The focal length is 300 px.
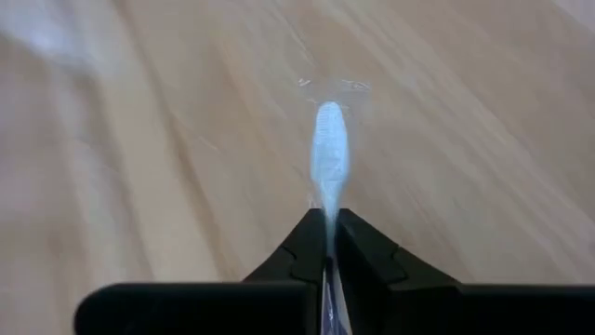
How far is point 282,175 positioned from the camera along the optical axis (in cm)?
15.5

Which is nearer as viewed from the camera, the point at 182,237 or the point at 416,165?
the point at 416,165

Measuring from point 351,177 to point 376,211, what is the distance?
2.0 cm

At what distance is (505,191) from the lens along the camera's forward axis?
0.393 feet

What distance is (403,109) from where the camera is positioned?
141 mm

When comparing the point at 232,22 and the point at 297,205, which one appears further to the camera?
the point at 232,22

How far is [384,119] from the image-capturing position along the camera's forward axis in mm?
143

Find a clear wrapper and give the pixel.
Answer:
(327, 153)

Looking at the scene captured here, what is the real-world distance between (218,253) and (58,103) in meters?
0.194

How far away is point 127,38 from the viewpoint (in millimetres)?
223

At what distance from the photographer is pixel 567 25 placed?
0.125 meters

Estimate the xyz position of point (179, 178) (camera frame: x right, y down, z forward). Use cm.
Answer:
(-7.1, 0.6, 17.8)

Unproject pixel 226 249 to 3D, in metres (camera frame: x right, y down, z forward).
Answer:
(-0.038, 0.043, 0.157)

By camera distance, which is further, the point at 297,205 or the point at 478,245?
the point at 297,205

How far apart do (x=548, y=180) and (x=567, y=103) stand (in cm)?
3.3

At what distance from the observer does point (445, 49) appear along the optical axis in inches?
5.52

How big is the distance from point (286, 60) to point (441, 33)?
0.262ft

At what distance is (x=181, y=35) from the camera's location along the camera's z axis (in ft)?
0.668
